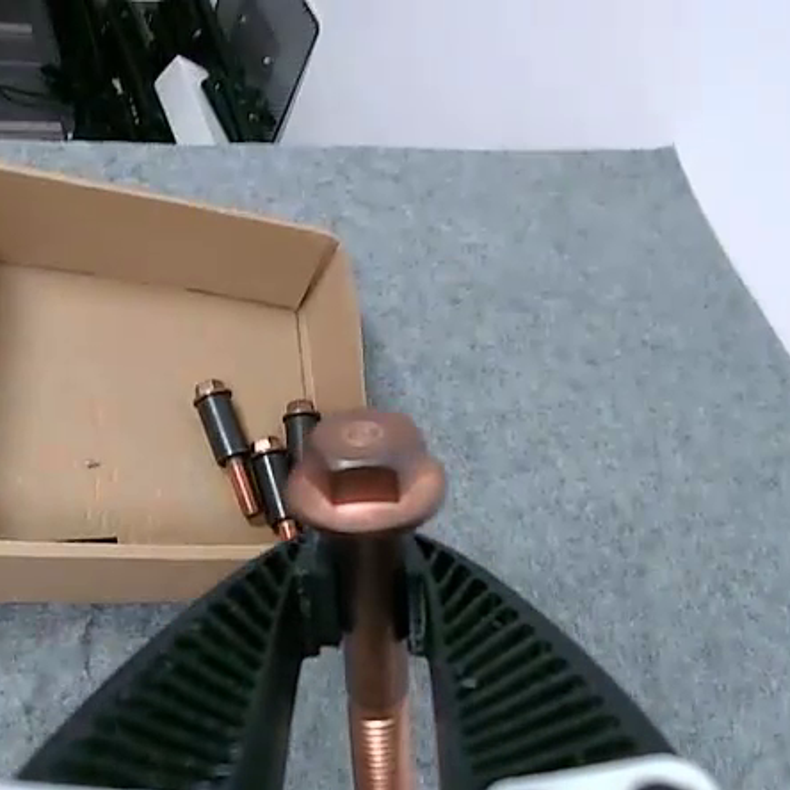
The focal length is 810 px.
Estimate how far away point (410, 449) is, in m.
0.119
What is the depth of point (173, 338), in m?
0.472
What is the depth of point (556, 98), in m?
0.728
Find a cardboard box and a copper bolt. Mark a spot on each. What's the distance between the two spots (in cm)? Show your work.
Cardboard box: pixel (79, 301), depth: about 46.6 cm
Copper bolt: pixel (367, 481), depth: about 11.6 cm
Gap across the image: about 19.3 cm
Depth gap = 46.6 - 11.6 = 35.0 cm
Straight-line distance = sqrt(gap across the image^2 + depth gap^2) = sqrt(19.3^2 + 35.0^2) = 40.0 cm
